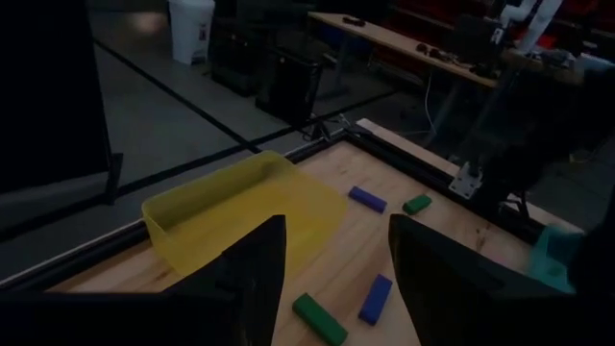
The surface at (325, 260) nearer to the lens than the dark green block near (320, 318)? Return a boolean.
false
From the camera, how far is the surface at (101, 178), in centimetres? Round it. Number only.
170
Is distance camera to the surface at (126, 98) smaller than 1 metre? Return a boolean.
false
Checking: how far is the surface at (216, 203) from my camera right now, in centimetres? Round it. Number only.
52
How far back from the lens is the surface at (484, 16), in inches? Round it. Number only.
114
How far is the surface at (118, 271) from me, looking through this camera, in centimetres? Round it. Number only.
39
